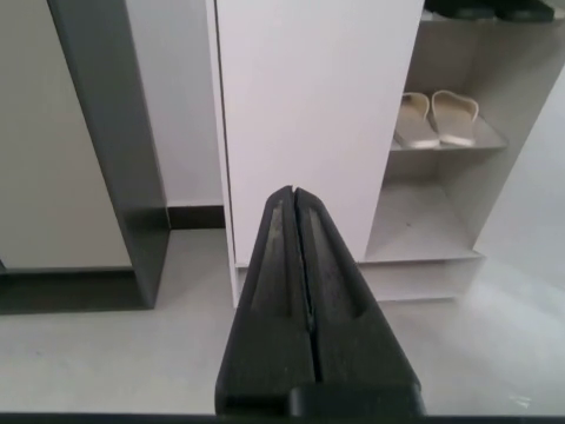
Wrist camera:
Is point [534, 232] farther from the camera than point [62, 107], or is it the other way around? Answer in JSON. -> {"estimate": "point [534, 232]"}
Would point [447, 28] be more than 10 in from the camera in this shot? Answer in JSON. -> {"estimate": true}
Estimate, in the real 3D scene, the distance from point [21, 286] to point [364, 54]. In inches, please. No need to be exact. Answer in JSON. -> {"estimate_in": 30}
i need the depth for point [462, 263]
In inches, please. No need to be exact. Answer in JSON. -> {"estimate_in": 30}
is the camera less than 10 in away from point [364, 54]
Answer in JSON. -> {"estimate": false}
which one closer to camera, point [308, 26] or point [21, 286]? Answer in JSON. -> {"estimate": "point [308, 26]"}
